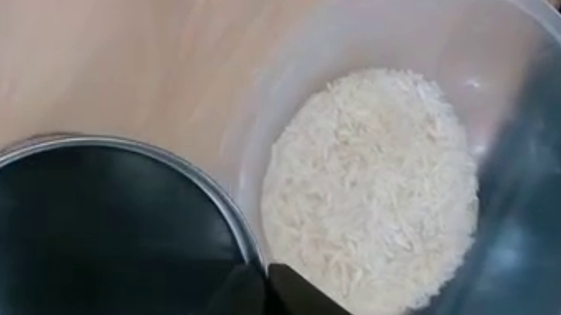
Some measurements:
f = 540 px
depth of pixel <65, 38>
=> 0.179 metres
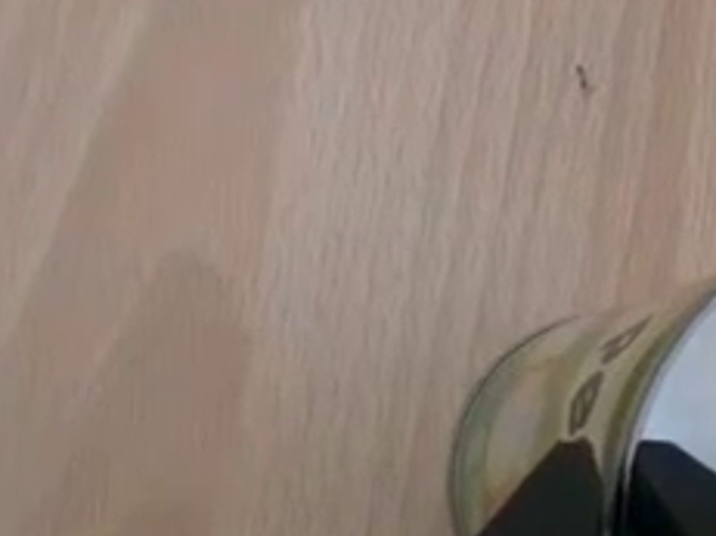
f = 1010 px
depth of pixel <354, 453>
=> 0.192 metres
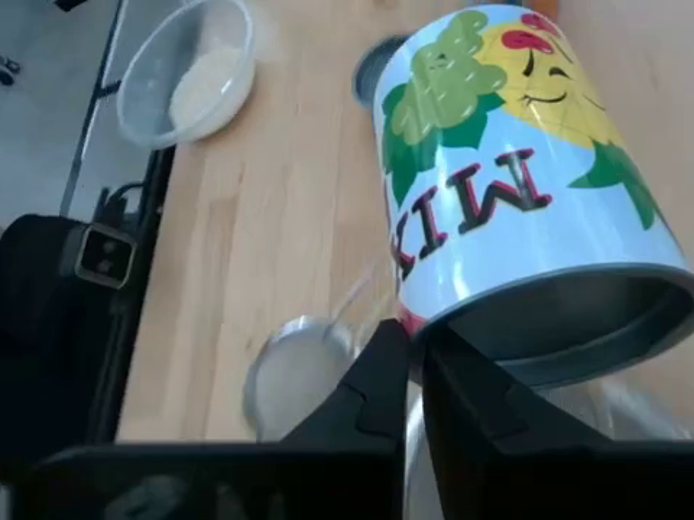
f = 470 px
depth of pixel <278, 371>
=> 0.274 metres
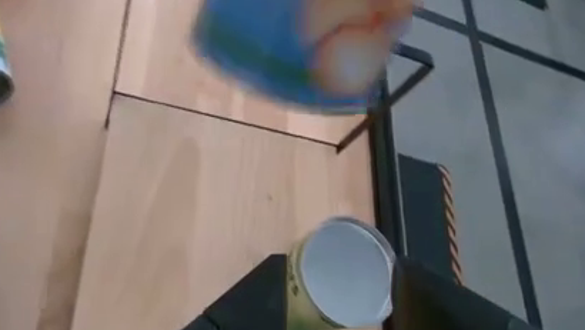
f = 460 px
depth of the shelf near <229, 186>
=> 0.370 metres
